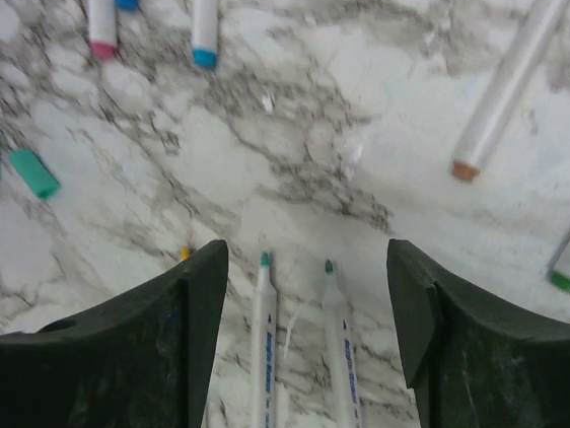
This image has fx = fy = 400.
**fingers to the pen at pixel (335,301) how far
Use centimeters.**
6.7 cm

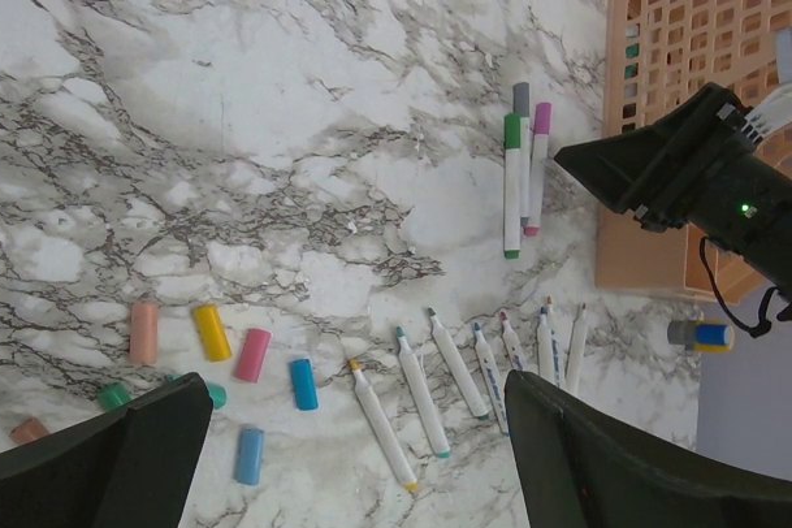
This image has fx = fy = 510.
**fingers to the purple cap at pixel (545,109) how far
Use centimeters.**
40.3 cm

